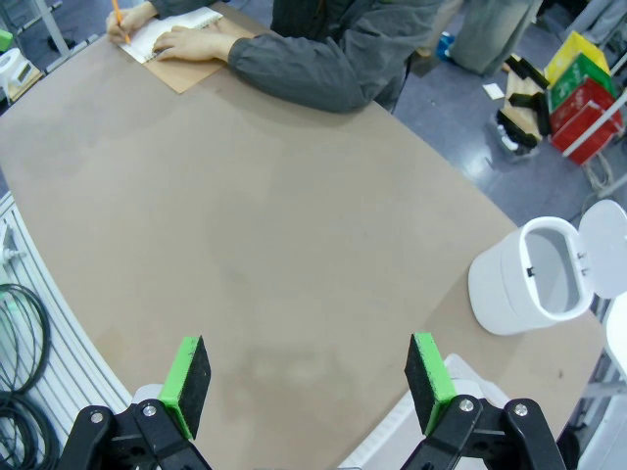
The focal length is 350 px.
40cm: is the table seen at (294,215) farther than that from the camera?
Answer:
Yes
dist point (610,193) to the table seen at (294,215) in centimeters?
Answer:
212.3cm
Point (228,59) to point (281,300), how far in centimeters?
Answer:
41.0cm
Estimate how far from the lens point (31,206) is. I need it in centimeters.
Answer:
46.6cm
